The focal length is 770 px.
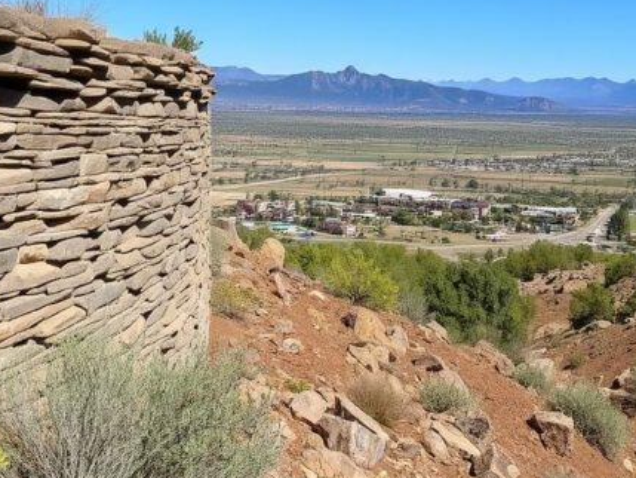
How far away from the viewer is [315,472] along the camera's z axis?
7089 millimetres

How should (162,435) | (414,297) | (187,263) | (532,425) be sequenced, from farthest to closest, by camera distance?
(414,297), (532,425), (187,263), (162,435)

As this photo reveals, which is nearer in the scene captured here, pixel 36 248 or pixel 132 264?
pixel 36 248

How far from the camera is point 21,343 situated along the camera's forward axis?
4889 millimetres

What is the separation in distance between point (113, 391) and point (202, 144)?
171 inches

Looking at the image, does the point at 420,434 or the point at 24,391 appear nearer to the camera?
the point at 24,391

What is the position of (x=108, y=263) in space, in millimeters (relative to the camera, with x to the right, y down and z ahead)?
(-1534, 176, 5613)

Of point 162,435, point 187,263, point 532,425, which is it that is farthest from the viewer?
point 532,425

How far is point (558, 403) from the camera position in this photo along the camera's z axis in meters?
13.3

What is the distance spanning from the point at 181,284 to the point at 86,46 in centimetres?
294

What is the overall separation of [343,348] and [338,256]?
25.7 ft

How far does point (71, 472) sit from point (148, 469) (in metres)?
0.50

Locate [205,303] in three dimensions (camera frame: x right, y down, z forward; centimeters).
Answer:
(-131, 74, 891)

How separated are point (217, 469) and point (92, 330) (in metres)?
1.55

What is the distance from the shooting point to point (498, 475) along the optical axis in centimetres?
932

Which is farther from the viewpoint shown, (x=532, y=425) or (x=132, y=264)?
(x=532, y=425)

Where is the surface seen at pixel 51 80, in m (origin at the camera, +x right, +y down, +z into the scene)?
(-1.69, -1.00, 4.78)

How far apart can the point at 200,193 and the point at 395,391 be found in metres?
3.66

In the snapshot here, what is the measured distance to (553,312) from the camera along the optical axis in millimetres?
30149

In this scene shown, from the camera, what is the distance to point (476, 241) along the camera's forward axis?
230 ft

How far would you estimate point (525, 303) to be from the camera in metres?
27.5

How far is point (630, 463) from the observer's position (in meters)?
13.1

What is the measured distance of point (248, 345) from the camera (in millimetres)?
9811
